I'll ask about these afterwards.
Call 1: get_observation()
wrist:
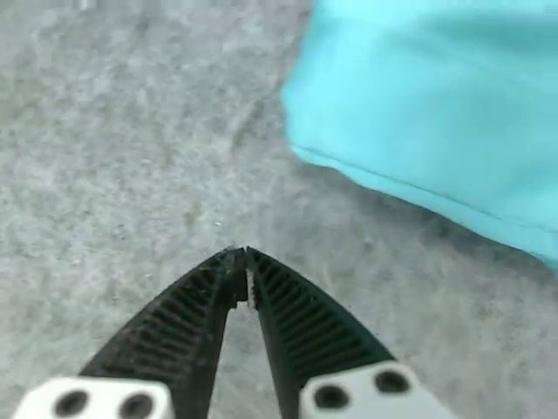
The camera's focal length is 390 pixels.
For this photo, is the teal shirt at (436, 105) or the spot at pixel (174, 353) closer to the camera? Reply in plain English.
The spot at pixel (174, 353) is closer.
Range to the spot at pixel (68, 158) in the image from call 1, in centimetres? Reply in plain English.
About 13.8 cm from the camera.
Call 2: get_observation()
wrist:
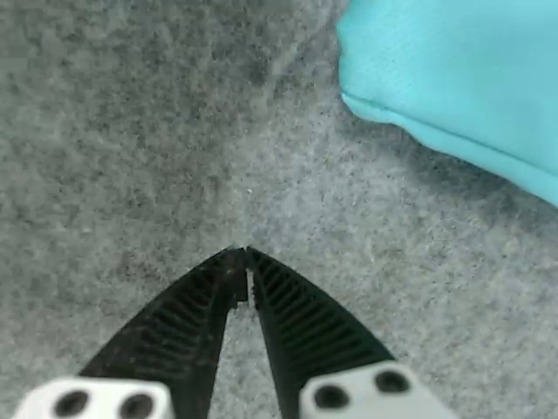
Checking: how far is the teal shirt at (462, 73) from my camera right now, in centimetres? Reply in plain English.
I'd say 10.2 cm.
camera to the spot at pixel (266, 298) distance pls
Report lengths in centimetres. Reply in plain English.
About 10.8 cm from the camera.
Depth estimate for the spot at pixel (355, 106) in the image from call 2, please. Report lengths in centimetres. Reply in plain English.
10.9 cm.
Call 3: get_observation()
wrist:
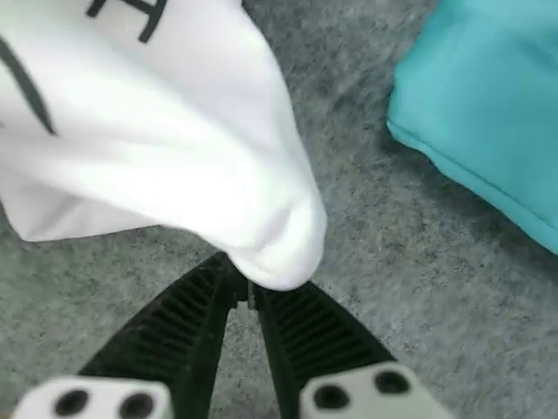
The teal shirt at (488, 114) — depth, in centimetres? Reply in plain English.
Estimated at 13.3 cm.
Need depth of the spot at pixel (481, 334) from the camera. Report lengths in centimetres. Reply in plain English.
Approximately 19.2 cm.
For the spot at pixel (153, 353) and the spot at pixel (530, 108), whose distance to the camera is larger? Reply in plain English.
I think the spot at pixel (530, 108).
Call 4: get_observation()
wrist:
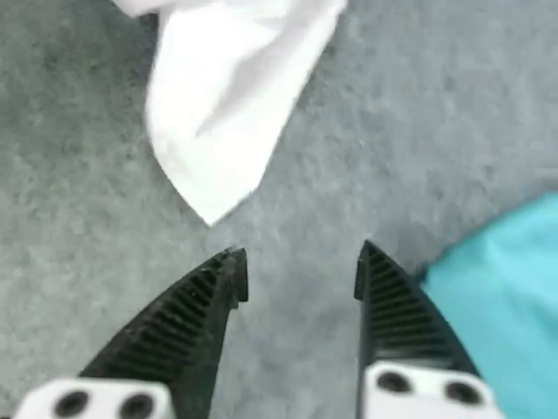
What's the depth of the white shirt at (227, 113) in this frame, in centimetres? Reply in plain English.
That's 15.9 cm.
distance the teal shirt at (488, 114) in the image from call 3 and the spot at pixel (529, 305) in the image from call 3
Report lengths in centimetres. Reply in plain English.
Estimated: 10.8 cm.
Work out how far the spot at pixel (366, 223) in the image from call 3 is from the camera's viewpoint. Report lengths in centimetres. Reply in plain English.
Close to 16.8 cm.
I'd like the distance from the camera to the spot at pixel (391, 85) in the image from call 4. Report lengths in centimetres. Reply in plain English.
Somewhere near 17.3 cm.
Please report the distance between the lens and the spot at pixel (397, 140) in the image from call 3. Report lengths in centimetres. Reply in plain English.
15.8 cm or so.
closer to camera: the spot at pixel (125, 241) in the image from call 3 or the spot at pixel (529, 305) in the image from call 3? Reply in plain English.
The spot at pixel (125, 241) in the image from call 3 is nearer the lens.
